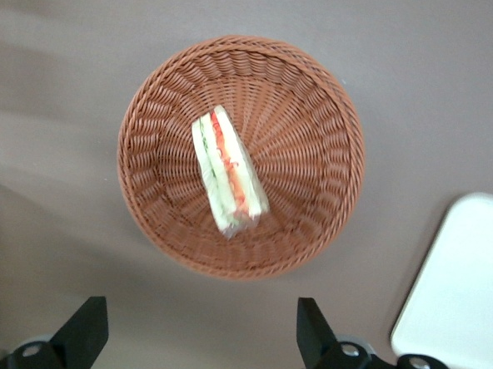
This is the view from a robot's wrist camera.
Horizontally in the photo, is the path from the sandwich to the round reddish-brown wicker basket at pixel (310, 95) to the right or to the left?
Right.
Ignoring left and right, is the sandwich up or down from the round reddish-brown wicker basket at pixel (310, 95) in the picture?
Down.
